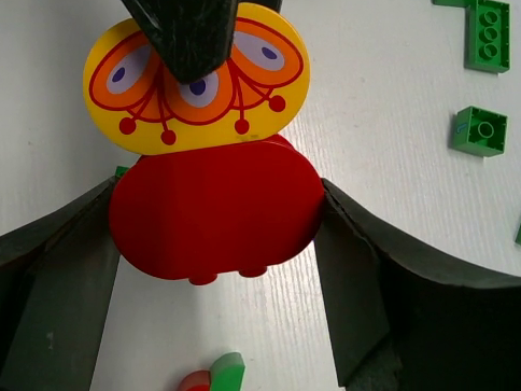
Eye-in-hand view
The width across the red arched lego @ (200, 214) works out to 4 centimeters.
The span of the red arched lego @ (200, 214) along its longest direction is 6 centimeters.
